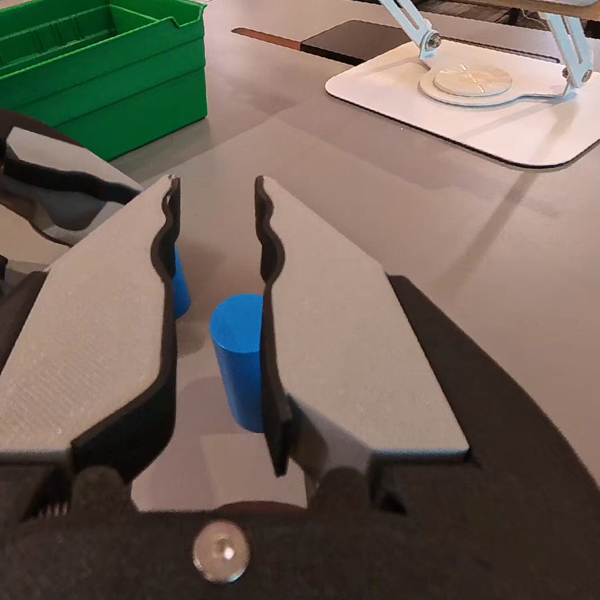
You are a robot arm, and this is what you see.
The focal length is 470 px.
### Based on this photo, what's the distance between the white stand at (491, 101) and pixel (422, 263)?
About 19.9 centimeters, straight-line.

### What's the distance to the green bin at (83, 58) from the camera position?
Approximately 30.7 centimeters.

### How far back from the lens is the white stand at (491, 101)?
Approximately 40.2 centimeters.

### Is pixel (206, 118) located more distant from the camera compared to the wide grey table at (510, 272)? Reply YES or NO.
YES

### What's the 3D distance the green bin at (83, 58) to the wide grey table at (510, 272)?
I'd say 31.9 centimeters.

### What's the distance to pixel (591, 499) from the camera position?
It's about 7.0 centimeters away.

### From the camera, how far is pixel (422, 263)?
It's about 29.4 centimeters away.

